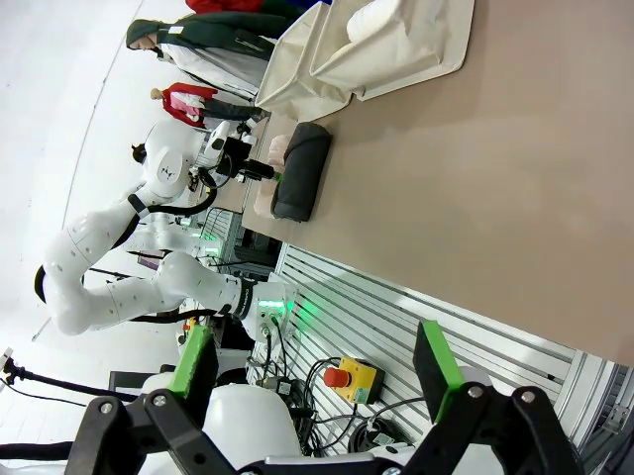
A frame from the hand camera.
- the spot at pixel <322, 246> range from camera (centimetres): 68.0
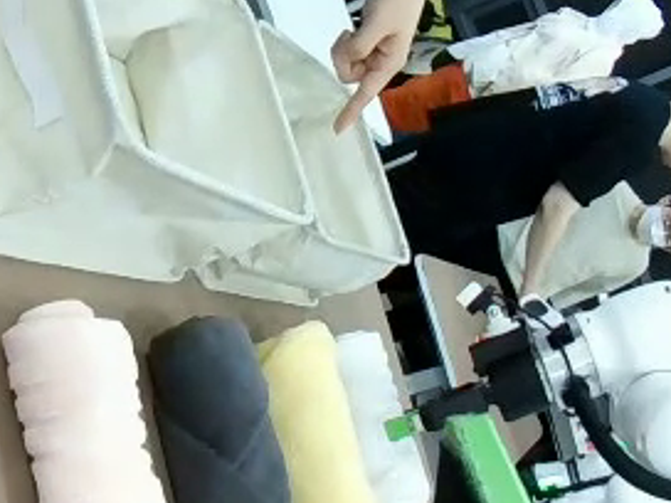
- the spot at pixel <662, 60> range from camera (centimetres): 398.9
